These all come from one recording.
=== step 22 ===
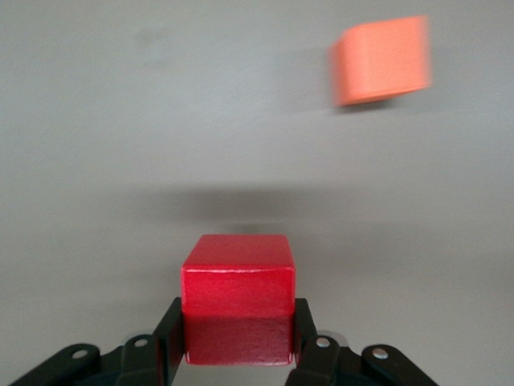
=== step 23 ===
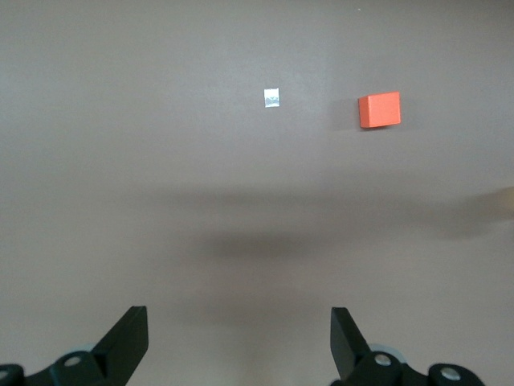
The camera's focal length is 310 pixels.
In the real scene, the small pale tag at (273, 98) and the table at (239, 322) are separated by 0.426 m, point to point.
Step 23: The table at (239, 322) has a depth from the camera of 0.612 m.
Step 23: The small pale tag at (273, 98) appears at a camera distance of 0.523 m.
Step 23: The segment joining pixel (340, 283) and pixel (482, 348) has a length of 0.323 m.
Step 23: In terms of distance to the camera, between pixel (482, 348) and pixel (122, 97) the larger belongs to pixel (482, 348).
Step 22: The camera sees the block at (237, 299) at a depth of 0.135 m.
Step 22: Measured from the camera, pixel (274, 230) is 0.280 m away.
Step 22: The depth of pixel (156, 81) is 0.253 m.
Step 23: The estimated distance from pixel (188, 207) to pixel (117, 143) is 0.165 m.
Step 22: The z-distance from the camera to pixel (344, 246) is 0.285 m.
